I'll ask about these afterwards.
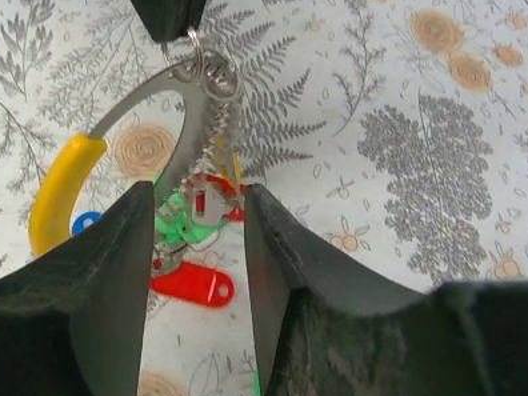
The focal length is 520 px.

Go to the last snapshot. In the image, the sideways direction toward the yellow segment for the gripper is left.
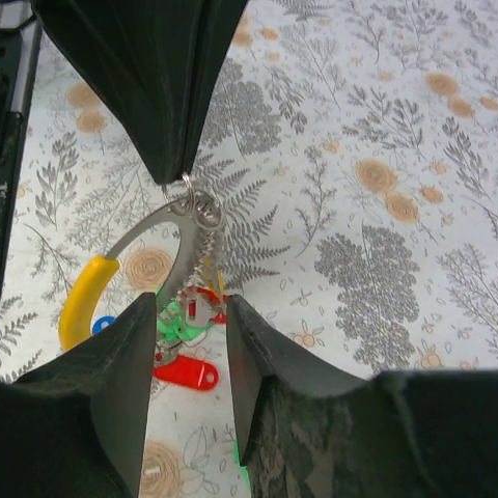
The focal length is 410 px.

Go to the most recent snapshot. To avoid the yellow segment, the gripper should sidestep right.
